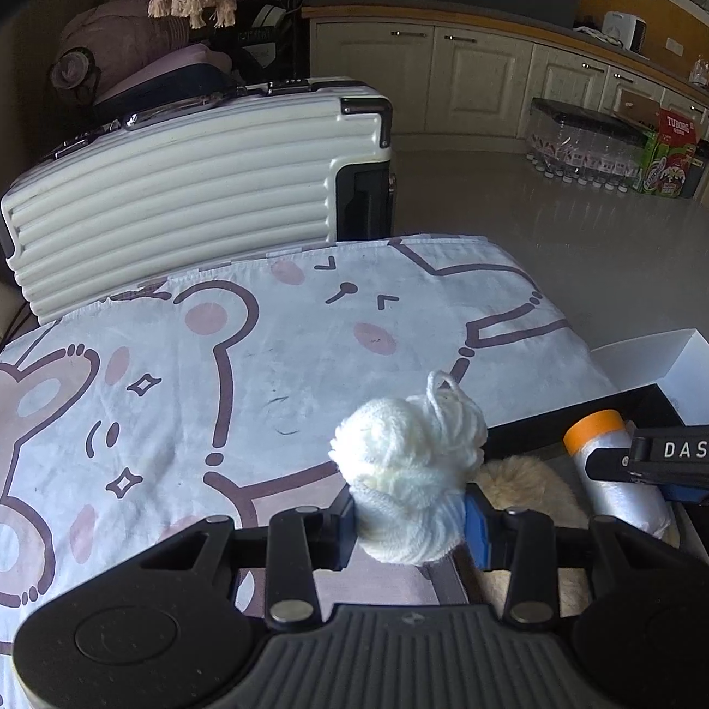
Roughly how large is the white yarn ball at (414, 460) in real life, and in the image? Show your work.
True span: about 5.5 cm
Edge pixels: (393, 399), (446, 553)
Span in the image = sqrt((446 - 393)^2 + (553 - 399)^2) = 163 px
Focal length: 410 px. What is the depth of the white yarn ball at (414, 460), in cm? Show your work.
Distance = focal length * true span / span in the image = 410 * 5.5 / 163 = 13.8 cm
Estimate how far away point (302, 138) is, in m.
0.34
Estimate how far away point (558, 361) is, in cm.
36.4
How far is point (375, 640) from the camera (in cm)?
5.4
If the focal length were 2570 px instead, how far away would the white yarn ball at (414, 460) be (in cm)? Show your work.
Distance = focal length * true span / span in the image = 2570 * 5.5 / 163 = 86.7 cm
